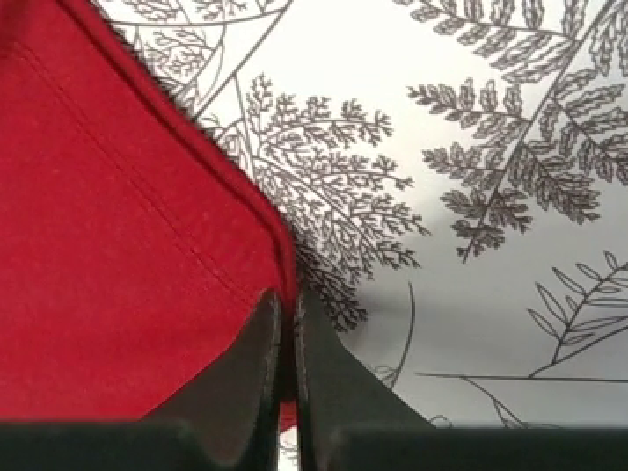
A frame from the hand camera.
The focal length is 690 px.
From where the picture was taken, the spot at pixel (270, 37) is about 13.0 cm away.
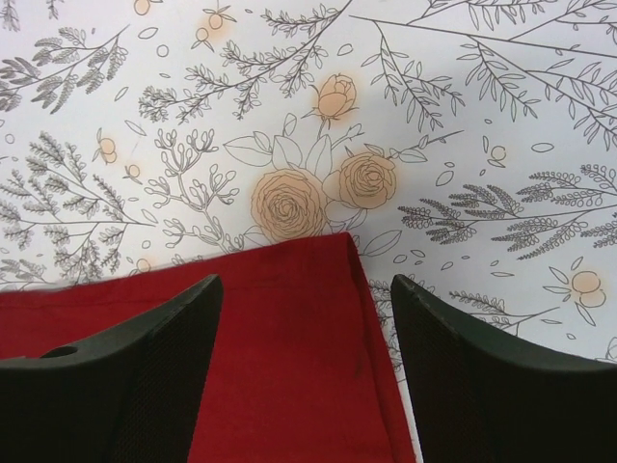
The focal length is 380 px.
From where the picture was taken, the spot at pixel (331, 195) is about 18.2 cm away.
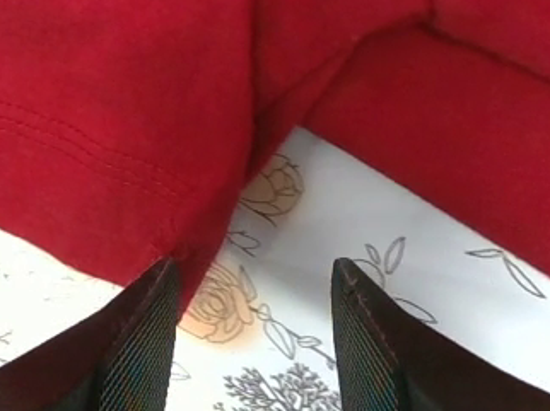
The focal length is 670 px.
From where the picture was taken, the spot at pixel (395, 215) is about 14.8 cm away.
